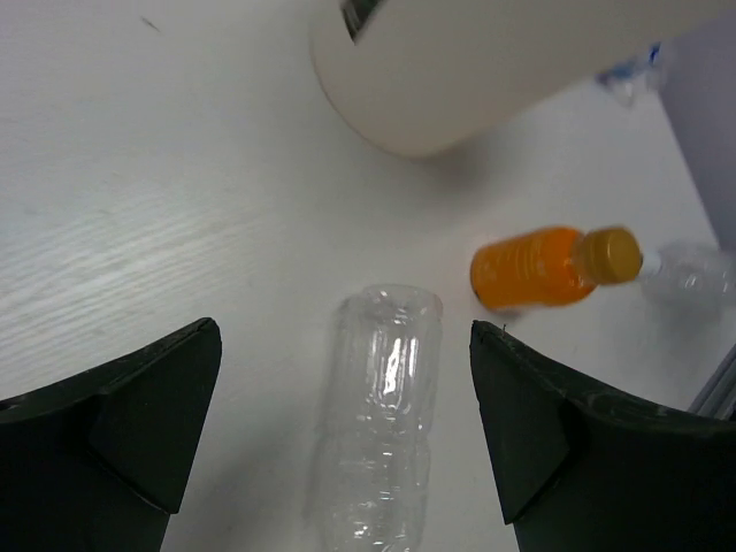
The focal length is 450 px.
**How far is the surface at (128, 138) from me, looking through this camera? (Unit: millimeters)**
Looks like 264 mm.

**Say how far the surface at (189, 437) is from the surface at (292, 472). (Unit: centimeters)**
Roughly 17.9 cm.

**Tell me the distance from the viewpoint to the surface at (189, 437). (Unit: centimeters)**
12.4 cm.

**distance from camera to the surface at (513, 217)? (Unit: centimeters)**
Its depth is about 41.1 cm.

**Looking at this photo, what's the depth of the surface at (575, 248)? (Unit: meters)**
0.301 m.

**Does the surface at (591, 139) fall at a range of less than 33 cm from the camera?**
no

